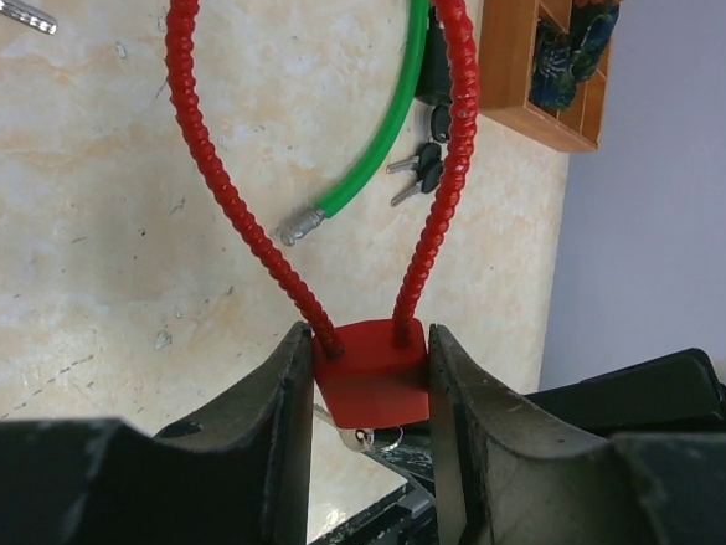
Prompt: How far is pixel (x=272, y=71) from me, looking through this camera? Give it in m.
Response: It's about 0.263m away.

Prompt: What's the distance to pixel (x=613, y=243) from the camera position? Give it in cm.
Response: I'd say 69.1cm.

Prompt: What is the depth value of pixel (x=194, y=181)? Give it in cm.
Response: Looks like 23.7cm.

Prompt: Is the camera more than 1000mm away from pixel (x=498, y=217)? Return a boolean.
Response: False

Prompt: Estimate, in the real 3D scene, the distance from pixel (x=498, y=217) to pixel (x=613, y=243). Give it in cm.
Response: About 27.8cm, straight-line.

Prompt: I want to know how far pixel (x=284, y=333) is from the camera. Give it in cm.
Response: About 29.8cm.

